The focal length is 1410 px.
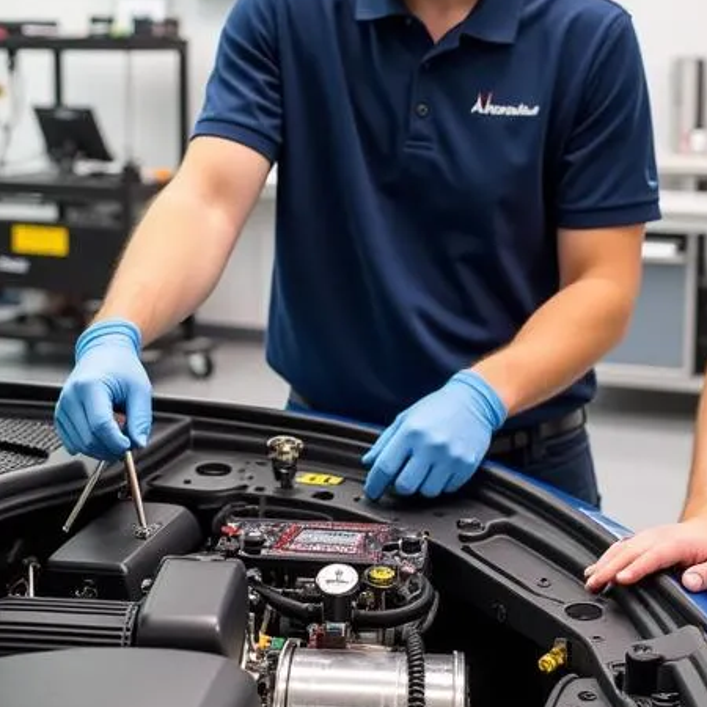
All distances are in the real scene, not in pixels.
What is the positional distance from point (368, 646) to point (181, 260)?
2.79 feet

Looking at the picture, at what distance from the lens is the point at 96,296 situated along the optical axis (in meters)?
6.60

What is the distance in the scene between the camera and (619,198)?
2048 millimetres

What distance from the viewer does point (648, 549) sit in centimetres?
141

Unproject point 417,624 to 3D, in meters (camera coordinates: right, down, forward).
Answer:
(0.06, 0.27, 1.40)

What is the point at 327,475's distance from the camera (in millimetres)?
1720

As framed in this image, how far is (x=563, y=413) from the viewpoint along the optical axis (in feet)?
6.97

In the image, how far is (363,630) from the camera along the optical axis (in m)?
1.40

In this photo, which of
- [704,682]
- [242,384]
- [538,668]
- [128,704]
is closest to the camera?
[128,704]

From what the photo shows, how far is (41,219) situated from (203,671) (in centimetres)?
581

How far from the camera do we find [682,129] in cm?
646

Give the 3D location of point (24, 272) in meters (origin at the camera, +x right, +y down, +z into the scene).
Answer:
(-1.56, -0.38, 6.67)

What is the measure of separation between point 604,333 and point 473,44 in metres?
0.46

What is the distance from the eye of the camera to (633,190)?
2055 millimetres

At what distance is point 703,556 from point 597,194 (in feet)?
2.47

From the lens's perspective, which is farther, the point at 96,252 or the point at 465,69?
the point at 96,252

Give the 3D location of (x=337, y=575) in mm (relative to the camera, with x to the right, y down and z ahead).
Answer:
(-16, 221, 1394)

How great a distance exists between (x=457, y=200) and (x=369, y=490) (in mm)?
565

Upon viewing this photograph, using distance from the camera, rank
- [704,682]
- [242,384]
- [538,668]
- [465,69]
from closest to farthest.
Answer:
1. [704,682]
2. [538,668]
3. [465,69]
4. [242,384]

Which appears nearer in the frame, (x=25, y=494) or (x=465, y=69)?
(x=25, y=494)

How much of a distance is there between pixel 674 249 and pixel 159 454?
4249 mm

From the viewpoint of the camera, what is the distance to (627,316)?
206 centimetres

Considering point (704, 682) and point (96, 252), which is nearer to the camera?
point (704, 682)
